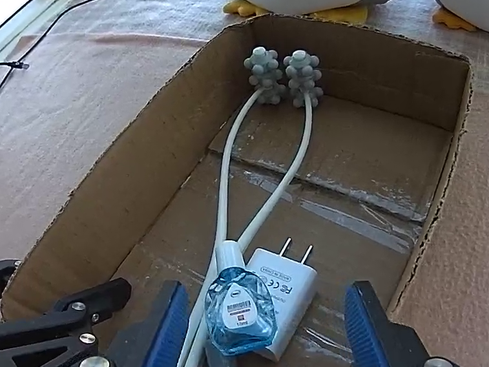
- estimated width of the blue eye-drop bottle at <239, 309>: 3 cm
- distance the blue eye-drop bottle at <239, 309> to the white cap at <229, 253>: 3 cm
